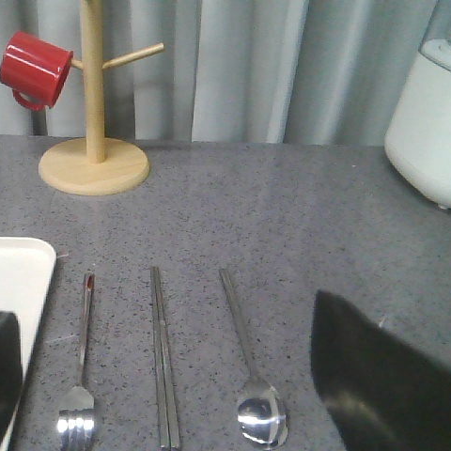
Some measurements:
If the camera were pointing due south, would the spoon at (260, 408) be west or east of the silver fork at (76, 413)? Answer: West
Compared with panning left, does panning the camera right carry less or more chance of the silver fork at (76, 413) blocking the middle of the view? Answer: Less
